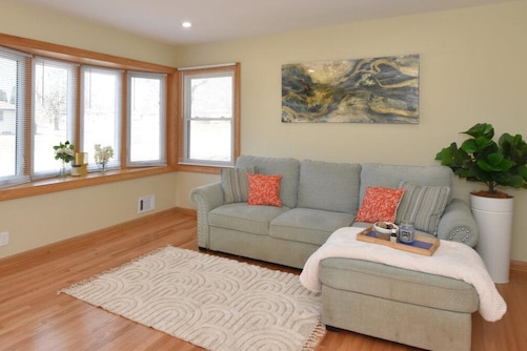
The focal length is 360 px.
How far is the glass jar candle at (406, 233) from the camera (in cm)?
243.9
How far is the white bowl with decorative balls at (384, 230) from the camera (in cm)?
256.1
